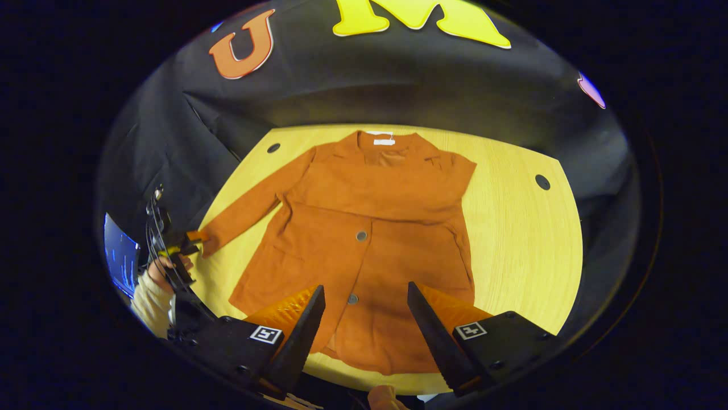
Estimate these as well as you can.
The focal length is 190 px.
> What's the depth to the rust-orange button jacket at (369, 228)?
A: 0.327 m B: 0.863 m C: 0.531 m D: 0.201 m
A
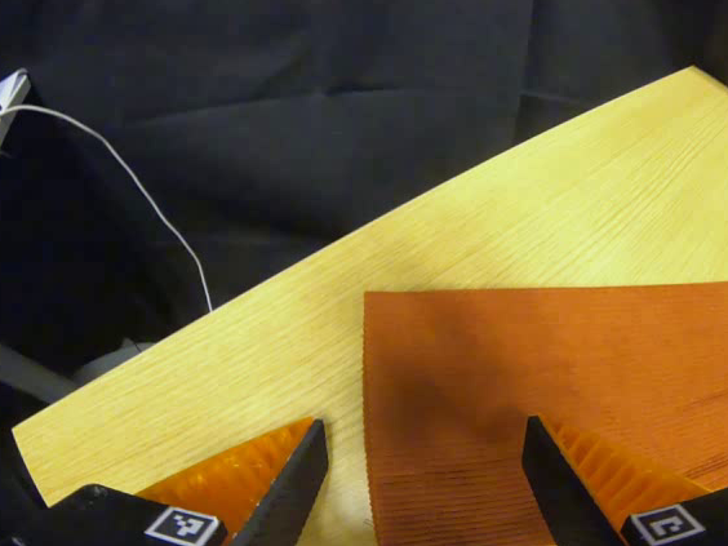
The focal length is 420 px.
> What's the depth to pixel (578, 440)?
A: 0.039 m B: 0.066 m C: 0.112 m
C
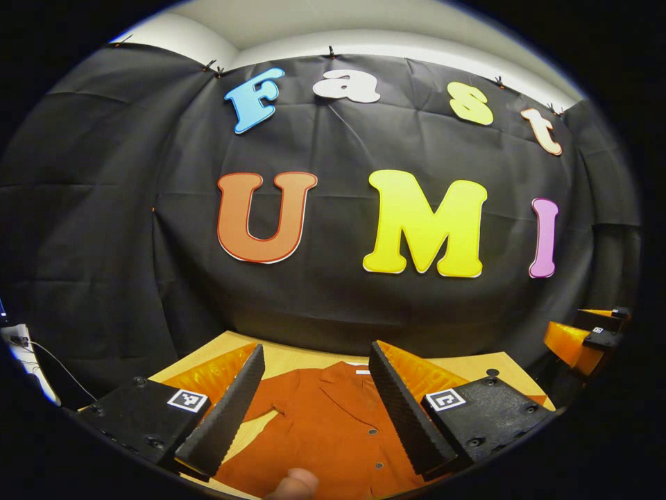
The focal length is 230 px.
> What's the depth to the light wooden table at (475, 367)?
A: 0.872 m B: 0.513 m
B
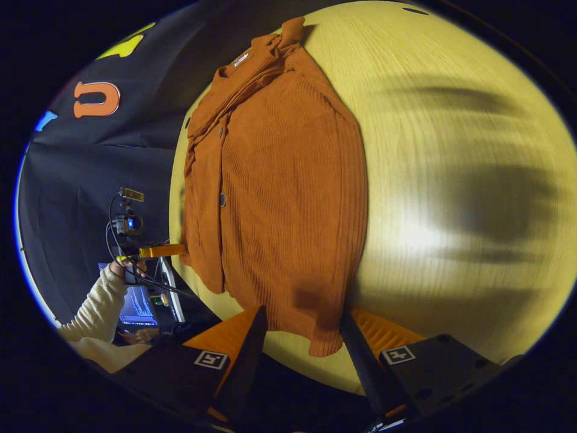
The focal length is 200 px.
> What's the depth to the garment at (282, 186)?
A: 0.308 m B: 0.172 m
B
